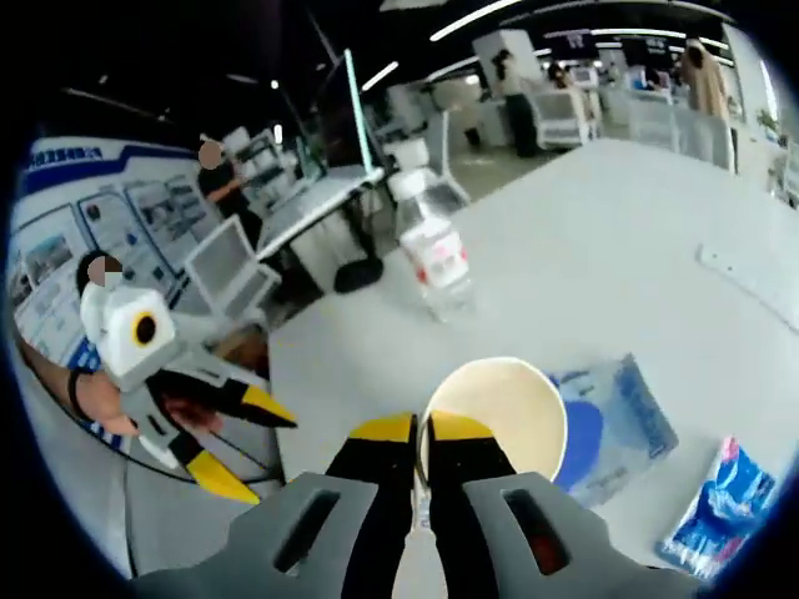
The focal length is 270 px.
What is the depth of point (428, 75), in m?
3.192
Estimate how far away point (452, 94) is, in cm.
321.0
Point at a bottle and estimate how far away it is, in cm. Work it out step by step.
Position in the image: (428, 237)
Opposite edges: (405, 254), (457, 231)
Size in pixels = sqrt((457 - 405)**2 + (254 - 231)**2) = 57 px
Real size ~ 5.3 cm
Distance from the camera = focal length * real size / size in pixels = 270 * 5.3 / 57 = 25.1 cm
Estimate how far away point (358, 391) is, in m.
0.281
